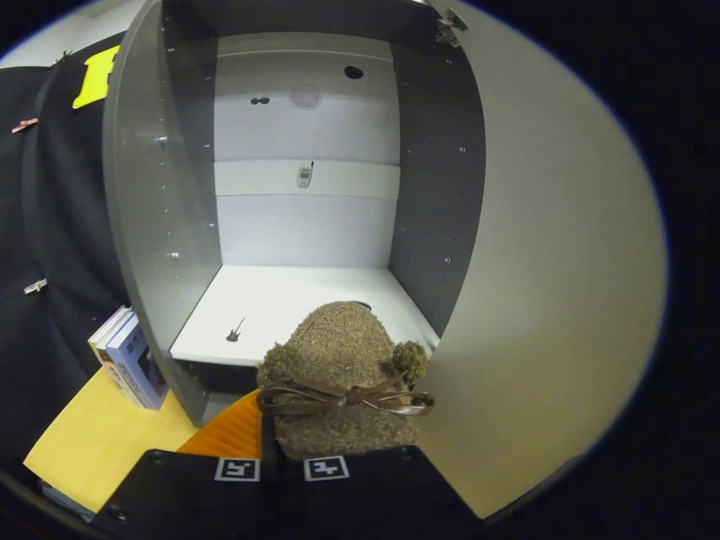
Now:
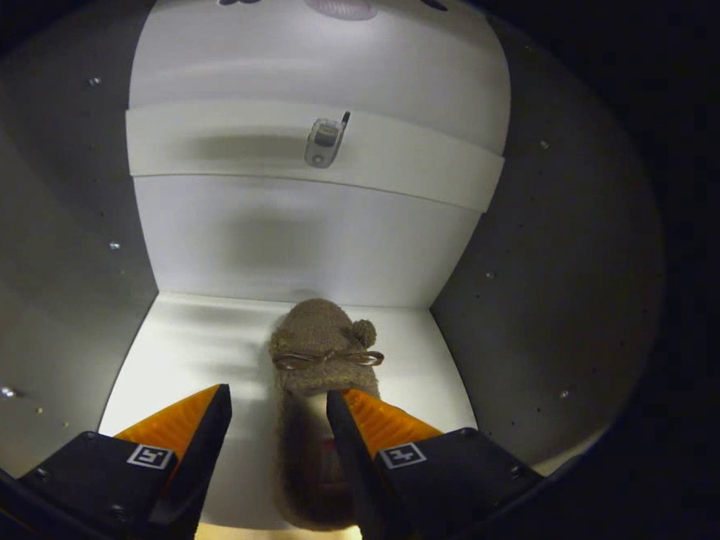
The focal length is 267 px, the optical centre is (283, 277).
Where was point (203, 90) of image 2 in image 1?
[249, 156]
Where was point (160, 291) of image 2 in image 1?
[222, 264]
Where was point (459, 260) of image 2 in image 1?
[392, 231]
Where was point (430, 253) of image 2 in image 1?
[371, 228]
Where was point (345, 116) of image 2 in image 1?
[312, 163]
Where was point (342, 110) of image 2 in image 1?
[310, 160]
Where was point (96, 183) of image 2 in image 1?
[204, 195]
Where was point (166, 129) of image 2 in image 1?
[233, 174]
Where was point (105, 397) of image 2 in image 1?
[194, 298]
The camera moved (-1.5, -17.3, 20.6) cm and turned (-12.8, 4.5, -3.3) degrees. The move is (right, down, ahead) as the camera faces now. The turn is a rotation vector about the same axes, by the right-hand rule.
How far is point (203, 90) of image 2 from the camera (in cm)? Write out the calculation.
In image 1: (249, 156)
Lens distortion: too large to triangulate
Depth ≈ 14.3 cm
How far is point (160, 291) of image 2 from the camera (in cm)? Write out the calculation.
In image 1: (222, 264)
Lens distortion: too large to triangulate
Depth ≈ 28.7 cm
